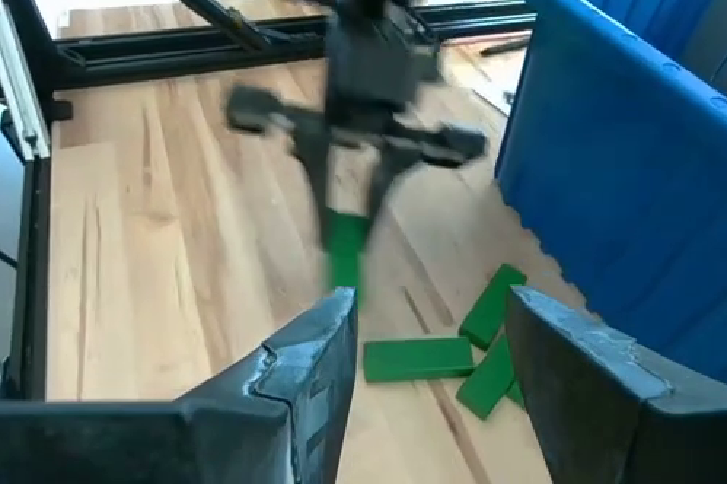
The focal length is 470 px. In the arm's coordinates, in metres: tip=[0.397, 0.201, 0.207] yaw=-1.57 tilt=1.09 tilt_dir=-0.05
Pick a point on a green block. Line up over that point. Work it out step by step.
Green block: at (480, 325)
Going straight down, the gripper lands: below the image
Error right in the image ≈ 0.075 m
Error up in the image ≈ 0.118 m
Image right, in the arm's axes = (cos(yaw), sin(yaw)) = (cos(-1.57), sin(-1.57)) = (0.001, -1.000)
Image up, in the arm's axes = (-sin(yaw), cos(yaw)) = (1.000, 0.001)
Move = error right * image right + error up * image up = 0.075 * (0.001, -1.000) + 0.118 * (1.000, 0.001) = (0.118, -0.075) m
Target = tip + move = (0.397, 0.201) + (0.118, -0.075) = (0.515, 0.126) m
Length of the move = sqrt(0.118^2 + (-0.075)^2) = 0.140 m
Already lined up (within 0.02 m)? 0.140 >= 0.02, so no
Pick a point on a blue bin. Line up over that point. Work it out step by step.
Blue bin: at (678, 200)
Going straight down, the gripper lands: below the image
Error right in the image ≈ 0.153 m
Error up in the image ≈ 0.120 m
Image right, in the arm's axes = (cos(yaw), sin(yaw)) = (cos(-1.57), sin(-1.57)) = (0.001, -1.000)
Image up, in the arm's axes = (-sin(yaw), cos(yaw)) = (1.000, 0.001)
Move = error right * image right + error up * image up = 0.153 * (0.001, -1.000) + 0.120 * (1.000, 0.001) = (0.120, -0.153) m
Target = tip + move = (0.397, 0.201) + (0.120, -0.153) = (0.517, 0.048) m
Length of the move = sqrt(0.120^2 + (-0.153)^2) = 0.194 m
Already lined up (within 0.02 m)? 0.194 >= 0.02, so no
